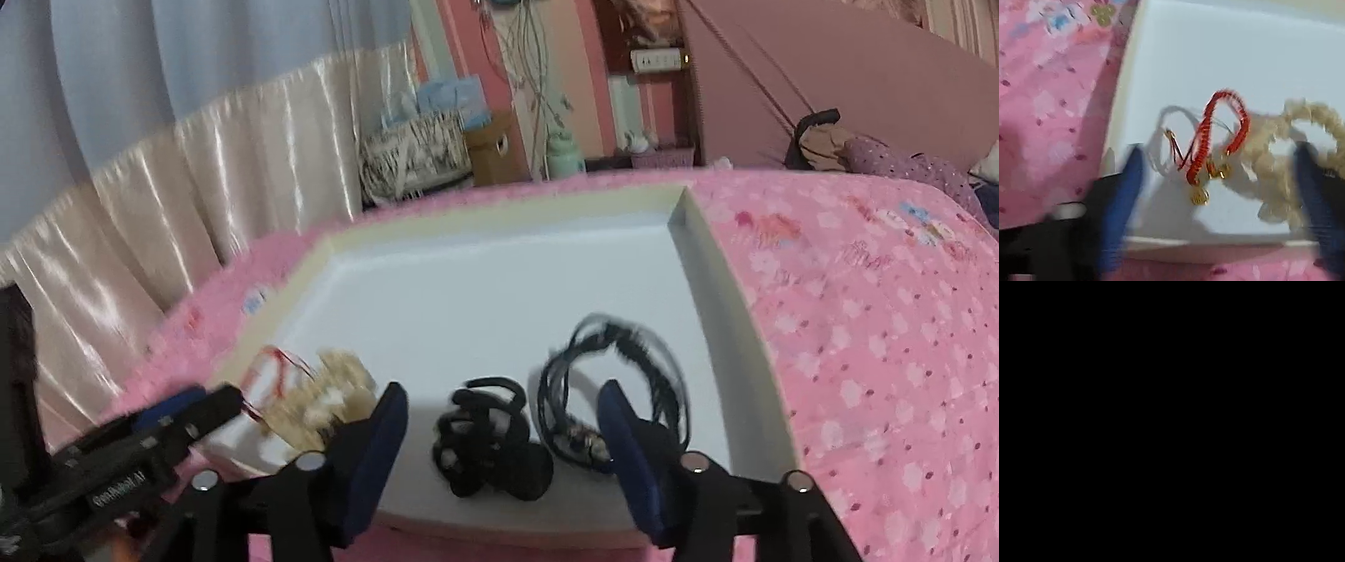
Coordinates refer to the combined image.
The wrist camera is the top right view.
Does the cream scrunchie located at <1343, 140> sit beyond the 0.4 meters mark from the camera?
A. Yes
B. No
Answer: B. No
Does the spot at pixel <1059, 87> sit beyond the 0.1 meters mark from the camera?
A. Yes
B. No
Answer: A. Yes
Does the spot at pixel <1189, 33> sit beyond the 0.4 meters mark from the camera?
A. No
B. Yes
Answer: A. No
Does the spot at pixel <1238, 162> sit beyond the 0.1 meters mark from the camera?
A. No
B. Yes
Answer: B. Yes
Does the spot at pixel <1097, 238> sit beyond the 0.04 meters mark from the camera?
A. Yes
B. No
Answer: A. Yes
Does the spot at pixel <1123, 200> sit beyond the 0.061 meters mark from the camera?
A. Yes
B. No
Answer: A. Yes
